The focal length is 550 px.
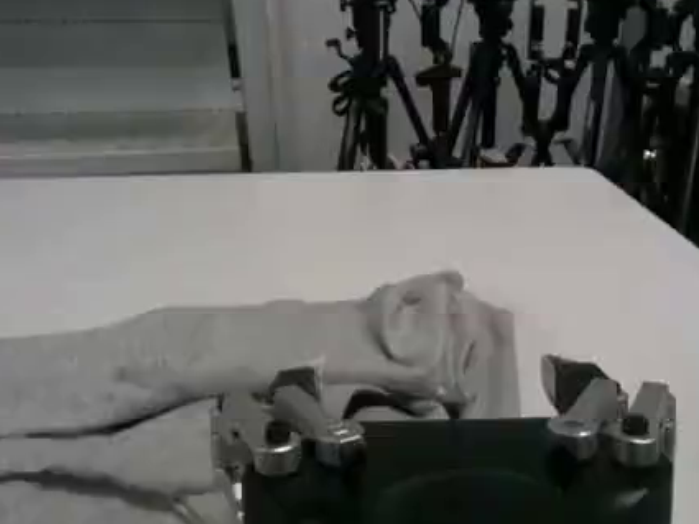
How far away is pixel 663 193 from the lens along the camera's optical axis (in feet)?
3.897

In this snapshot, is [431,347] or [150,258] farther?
[150,258]

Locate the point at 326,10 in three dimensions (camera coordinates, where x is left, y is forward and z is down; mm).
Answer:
(57, 1462, -668)

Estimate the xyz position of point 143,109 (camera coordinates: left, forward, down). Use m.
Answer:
(0.495, 1.405, -0.373)

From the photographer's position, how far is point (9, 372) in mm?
336

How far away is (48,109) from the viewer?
1.409 m

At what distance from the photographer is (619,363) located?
0.308 metres

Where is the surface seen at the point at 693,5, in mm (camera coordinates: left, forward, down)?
(-798, 1158, -599)

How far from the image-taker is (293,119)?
1534mm

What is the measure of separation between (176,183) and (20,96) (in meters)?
0.957

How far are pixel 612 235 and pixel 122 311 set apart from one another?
41.1 cm

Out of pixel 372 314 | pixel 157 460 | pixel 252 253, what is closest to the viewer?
pixel 157 460

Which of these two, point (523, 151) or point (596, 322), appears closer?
point (596, 322)

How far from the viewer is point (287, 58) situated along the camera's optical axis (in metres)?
1.482

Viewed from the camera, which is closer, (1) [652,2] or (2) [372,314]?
(2) [372,314]

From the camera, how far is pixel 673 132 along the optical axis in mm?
1188

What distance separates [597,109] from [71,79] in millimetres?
1228

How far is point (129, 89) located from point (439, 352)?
131.9cm

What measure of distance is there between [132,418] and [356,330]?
4.94 inches

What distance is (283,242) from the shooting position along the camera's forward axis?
502 millimetres

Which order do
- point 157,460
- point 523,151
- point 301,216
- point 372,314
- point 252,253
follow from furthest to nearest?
point 523,151 → point 301,216 → point 252,253 → point 372,314 → point 157,460

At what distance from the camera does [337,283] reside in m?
0.425

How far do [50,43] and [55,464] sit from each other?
134.3cm
